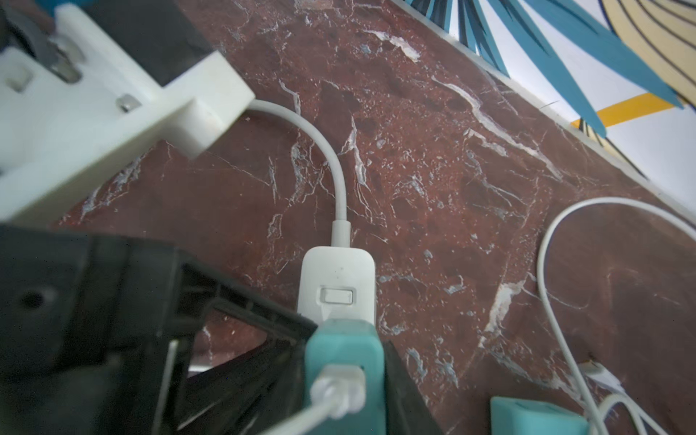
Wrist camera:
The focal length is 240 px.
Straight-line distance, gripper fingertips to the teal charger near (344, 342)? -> 21 mm.
